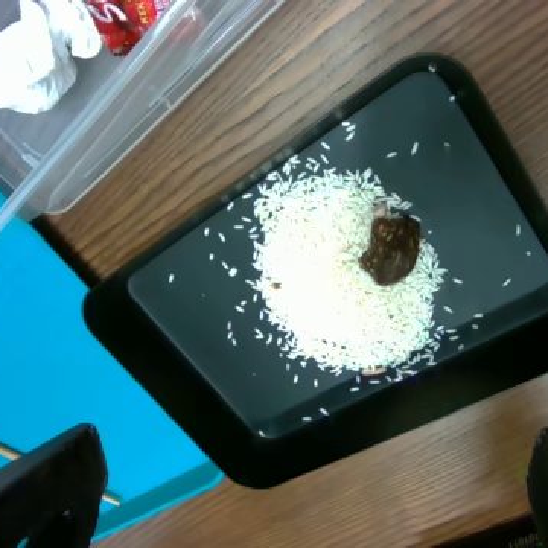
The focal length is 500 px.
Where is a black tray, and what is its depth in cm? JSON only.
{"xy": [251, 416], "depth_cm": 38.2}
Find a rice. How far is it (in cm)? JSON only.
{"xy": [353, 324], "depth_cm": 33.0}
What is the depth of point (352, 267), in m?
0.31
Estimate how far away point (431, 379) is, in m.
0.33
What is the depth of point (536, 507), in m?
0.09
